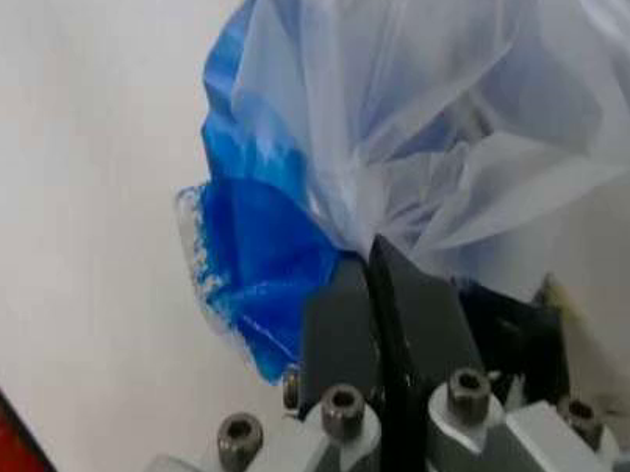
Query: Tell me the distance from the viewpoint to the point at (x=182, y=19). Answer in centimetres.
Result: 38.6cm
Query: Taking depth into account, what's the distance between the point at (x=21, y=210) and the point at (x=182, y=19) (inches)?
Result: 12.4in
